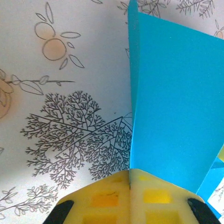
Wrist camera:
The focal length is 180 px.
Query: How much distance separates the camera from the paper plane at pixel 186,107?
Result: Approximately 0.121 metres
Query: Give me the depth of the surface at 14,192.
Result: Approximately 0.103 metres
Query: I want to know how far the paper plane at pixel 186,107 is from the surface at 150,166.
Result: Approximately 0.050 metres
